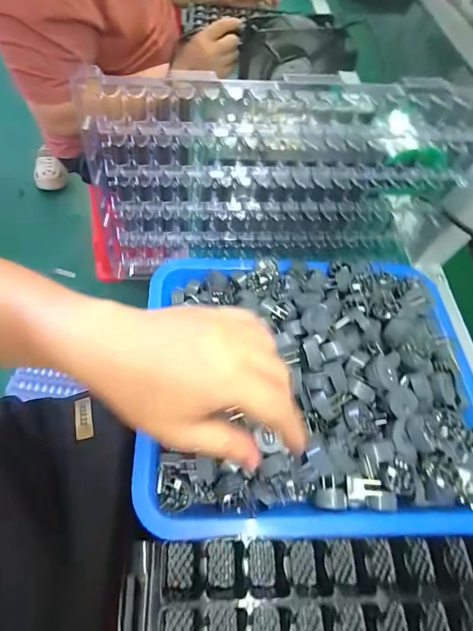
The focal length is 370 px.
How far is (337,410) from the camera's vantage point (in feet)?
1.170

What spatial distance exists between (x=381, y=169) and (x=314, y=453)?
269 millimetres

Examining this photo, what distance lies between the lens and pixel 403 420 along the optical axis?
35.2 cm

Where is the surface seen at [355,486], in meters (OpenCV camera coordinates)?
(0.100, 0.142, 0.347)

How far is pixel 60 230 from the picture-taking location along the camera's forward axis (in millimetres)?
1546

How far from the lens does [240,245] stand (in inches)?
16.72

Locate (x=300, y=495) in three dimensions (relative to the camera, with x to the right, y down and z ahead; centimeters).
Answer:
(5.4, 15.2, 35.2)

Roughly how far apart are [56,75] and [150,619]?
62.6 centimetres

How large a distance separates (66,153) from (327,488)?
2.598 feet

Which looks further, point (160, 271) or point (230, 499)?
point (160, 271)

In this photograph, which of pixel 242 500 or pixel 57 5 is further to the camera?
pixel 57 5

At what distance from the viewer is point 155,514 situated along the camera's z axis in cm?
31.1

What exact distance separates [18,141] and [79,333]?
210.1 centimetres

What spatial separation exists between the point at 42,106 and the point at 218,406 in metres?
0.555

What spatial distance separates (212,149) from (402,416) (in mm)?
293

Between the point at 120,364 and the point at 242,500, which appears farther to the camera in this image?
the point at 242,500

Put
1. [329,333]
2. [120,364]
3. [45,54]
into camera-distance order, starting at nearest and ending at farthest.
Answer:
[120,364] < [329,333] < [45,54]

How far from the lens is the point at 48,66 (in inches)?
18.30

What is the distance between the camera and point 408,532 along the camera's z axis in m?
0.331

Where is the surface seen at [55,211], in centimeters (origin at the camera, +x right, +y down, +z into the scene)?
(-79.9, -46.1, 150.5)

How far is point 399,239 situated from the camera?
1.444 ft

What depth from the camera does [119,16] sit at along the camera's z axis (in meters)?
0.456

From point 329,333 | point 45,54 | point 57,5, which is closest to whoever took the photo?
point 329,333
